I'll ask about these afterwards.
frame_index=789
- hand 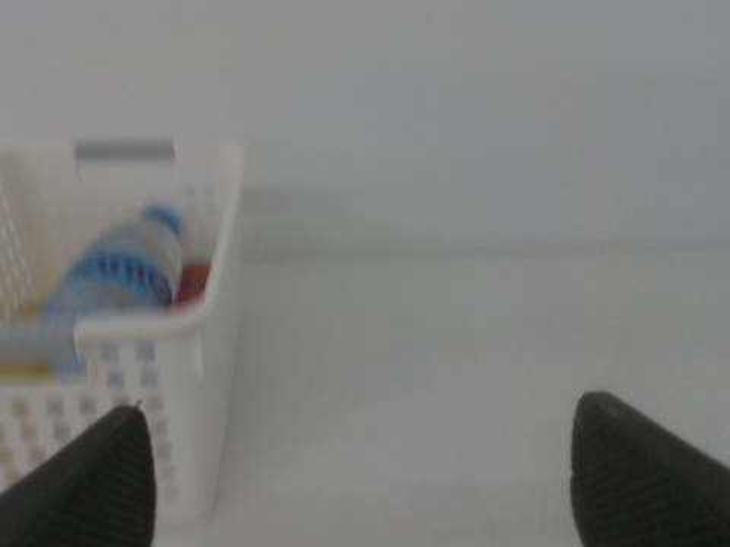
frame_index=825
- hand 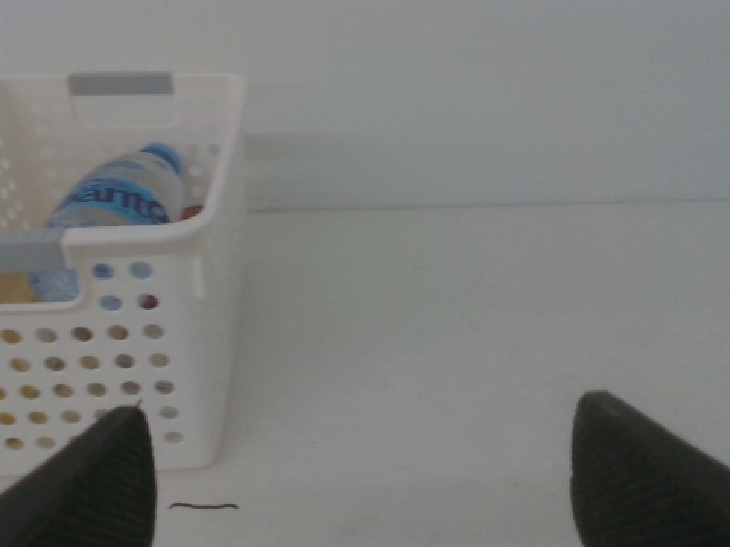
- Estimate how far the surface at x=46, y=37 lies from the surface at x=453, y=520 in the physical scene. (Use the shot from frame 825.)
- Looks like 48.3 cm.
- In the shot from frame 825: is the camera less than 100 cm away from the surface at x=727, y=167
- Yes
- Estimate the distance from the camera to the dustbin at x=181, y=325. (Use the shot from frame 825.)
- Depth: 29.7 cm.
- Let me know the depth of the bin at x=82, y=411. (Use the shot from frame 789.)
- It's about 31.7 cm away.
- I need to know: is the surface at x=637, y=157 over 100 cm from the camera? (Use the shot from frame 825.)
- No
